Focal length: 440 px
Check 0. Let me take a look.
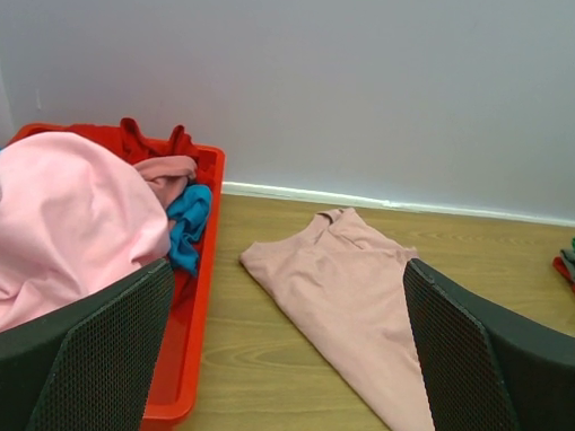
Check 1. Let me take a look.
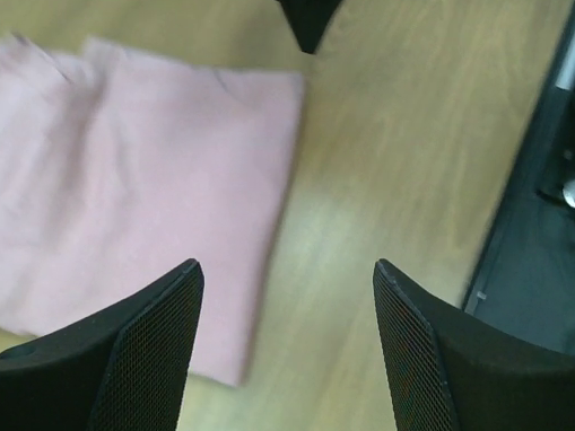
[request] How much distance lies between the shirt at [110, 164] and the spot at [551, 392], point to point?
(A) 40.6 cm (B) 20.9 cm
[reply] A
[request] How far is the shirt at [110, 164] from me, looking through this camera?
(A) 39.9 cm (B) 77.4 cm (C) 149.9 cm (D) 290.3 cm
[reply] A
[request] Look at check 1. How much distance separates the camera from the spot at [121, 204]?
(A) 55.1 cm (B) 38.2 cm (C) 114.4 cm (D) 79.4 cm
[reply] B
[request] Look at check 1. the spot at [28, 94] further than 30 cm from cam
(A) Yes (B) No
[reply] A
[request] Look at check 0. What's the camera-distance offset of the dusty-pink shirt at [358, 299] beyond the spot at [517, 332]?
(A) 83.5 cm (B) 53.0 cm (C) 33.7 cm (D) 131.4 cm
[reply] B
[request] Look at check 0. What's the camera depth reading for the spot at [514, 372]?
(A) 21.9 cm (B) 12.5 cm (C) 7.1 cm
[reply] C
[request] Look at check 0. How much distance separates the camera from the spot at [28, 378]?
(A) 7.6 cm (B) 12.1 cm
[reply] A
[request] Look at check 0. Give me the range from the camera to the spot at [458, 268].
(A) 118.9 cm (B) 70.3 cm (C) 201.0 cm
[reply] B
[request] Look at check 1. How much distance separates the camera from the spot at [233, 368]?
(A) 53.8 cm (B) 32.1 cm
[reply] B
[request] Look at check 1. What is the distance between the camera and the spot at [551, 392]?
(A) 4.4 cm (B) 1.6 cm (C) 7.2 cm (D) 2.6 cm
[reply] A
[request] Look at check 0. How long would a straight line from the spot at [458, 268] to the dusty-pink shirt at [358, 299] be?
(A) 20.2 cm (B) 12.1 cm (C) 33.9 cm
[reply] A
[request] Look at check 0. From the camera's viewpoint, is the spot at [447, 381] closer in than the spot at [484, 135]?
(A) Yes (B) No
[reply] A
